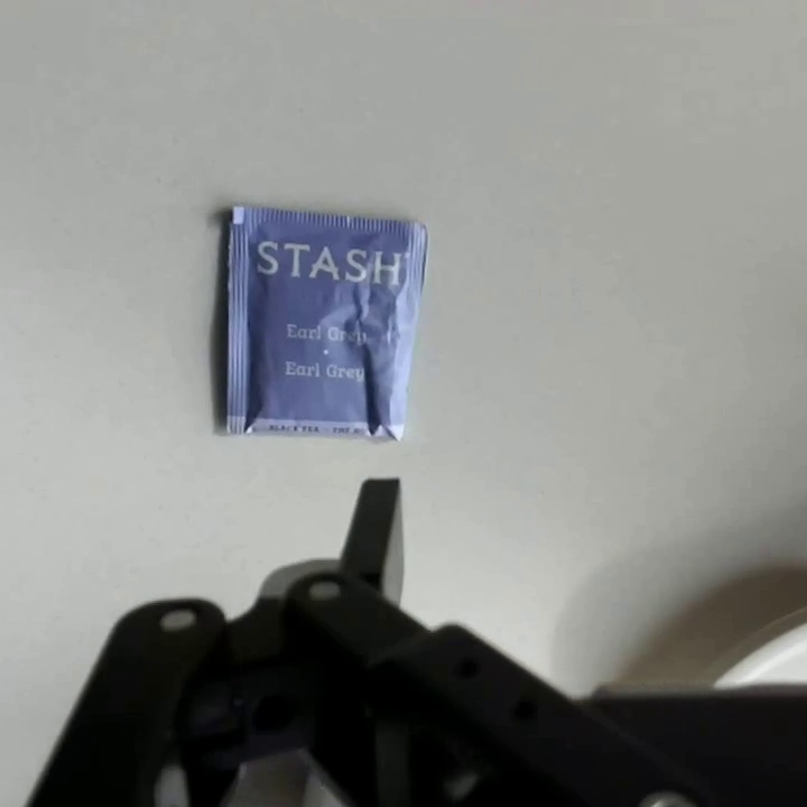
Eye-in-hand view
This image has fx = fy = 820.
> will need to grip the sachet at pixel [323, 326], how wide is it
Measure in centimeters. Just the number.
6.5
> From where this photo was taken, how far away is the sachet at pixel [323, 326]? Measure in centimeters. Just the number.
28.1
